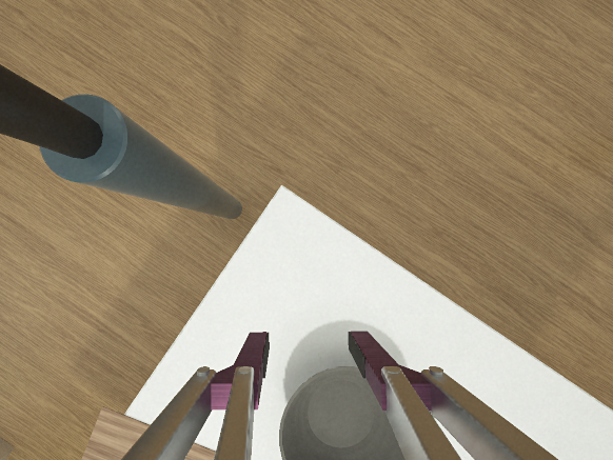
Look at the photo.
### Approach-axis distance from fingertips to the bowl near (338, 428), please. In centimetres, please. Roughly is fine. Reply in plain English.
Projected onto the approach axis, the distance from the fingertips to the bowl near (338, 428) comes to 15 centimetres.

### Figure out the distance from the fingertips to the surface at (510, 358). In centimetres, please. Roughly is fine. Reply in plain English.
The straight-line distance between the gripper tips and the surface at (510, 358) is 29 centimetres.

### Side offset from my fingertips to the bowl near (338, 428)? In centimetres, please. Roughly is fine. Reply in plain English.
The lateral offset of the bowl near (338, 428) from the gripper fingertips is 4 centimetres right.

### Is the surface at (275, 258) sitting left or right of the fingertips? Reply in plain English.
Compared with the jaws, the surface at (275, 258) is off to the left.

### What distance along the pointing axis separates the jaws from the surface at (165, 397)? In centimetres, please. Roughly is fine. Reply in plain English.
Measured along the approach axis, the fingertips are short of the surface at (165, 397) by 15 centimetres.

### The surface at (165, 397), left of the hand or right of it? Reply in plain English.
To reach the surface at (165, 397), the hand has to go left.

